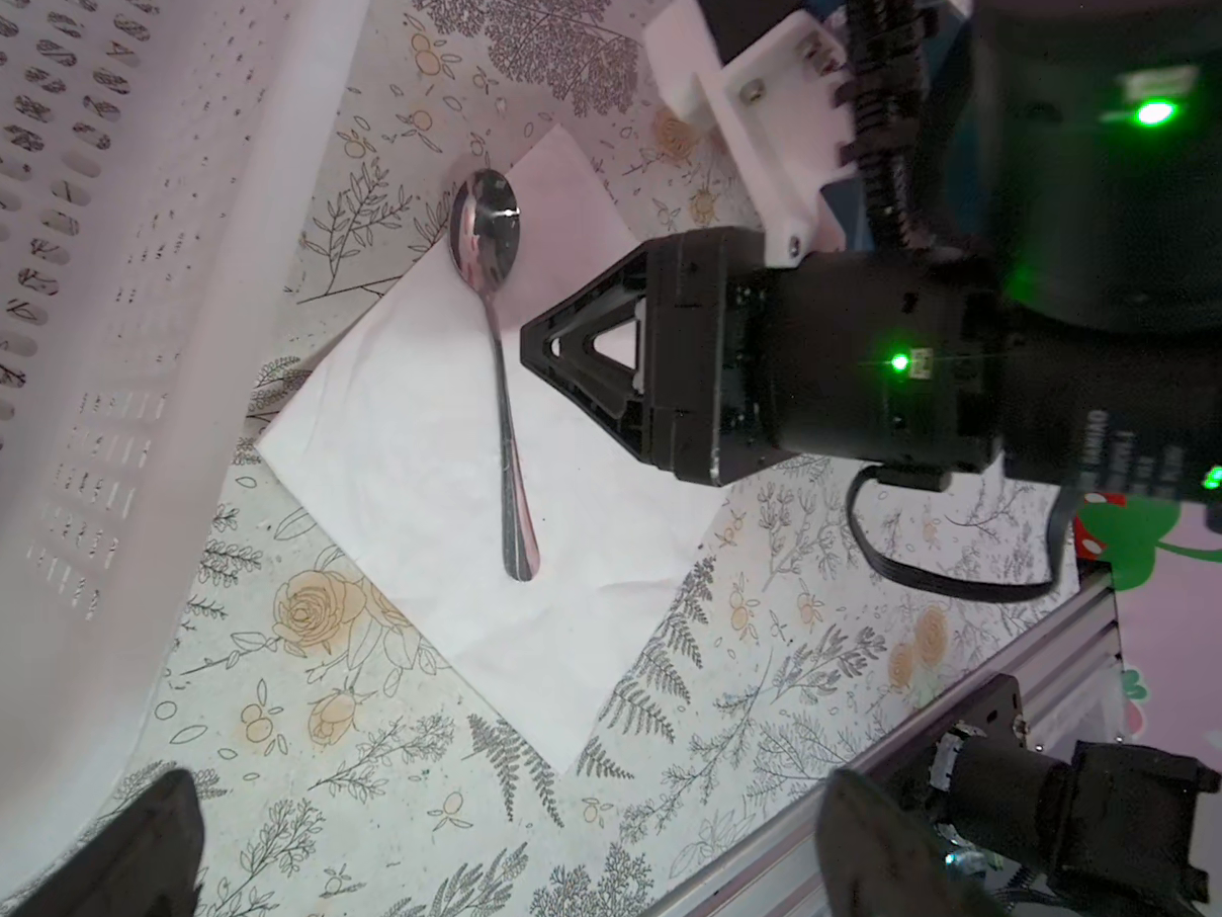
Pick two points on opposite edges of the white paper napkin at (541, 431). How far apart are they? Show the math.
Physical size ≈ 19.4 cm
Edges: (396, 284), (683, 575)
Size in the image = √((683 − 396)² + (575 − 284)²) = 409 px
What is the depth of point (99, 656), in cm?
13.2
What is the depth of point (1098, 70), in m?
0.098
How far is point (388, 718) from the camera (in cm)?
26.7
